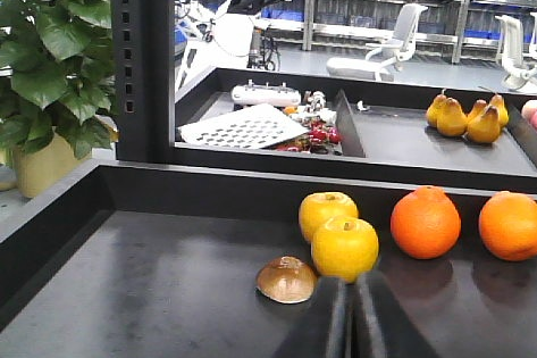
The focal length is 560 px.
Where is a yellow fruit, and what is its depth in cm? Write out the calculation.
Location: (344, 247)
Edges: (312, 238), (376, 257)
Size in pixels = sqrt((376 - 312)**2 + (257 - 238)**2) = 67 px
Actual size ~ 7.8 cm
Depth = focal length * actual size / size in pixels = 560 * 7.8 / 67 = 65.2 cm
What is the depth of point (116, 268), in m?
0.64
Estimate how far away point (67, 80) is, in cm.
194.1
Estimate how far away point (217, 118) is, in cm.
116.6
